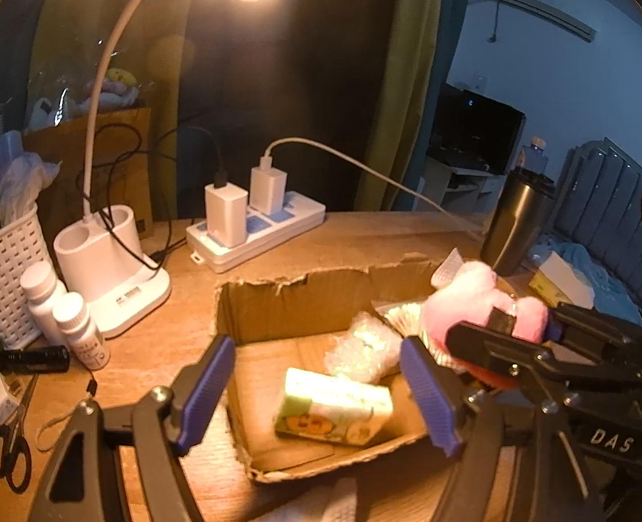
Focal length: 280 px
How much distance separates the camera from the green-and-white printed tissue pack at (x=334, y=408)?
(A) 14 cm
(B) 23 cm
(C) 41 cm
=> (A)
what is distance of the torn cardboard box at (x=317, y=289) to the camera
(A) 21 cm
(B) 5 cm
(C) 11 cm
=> (A)
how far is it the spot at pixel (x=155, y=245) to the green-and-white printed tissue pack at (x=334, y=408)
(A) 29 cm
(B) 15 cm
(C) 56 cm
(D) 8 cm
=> (A)
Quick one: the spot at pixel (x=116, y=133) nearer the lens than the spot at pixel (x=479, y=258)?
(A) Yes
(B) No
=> (A)
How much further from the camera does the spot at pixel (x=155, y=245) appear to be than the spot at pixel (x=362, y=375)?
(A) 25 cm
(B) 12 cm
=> (B)
